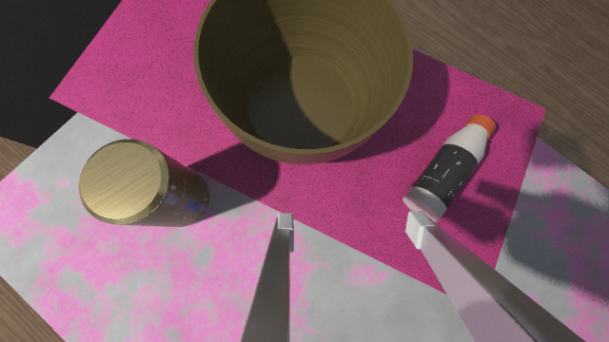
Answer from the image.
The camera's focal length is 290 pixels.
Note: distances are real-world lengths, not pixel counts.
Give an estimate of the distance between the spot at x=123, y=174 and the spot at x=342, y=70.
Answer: About 11 in.
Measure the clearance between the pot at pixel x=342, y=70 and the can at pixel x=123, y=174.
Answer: About 2 in.
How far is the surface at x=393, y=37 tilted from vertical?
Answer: About 2°.
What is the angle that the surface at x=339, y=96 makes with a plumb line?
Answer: About 90°.
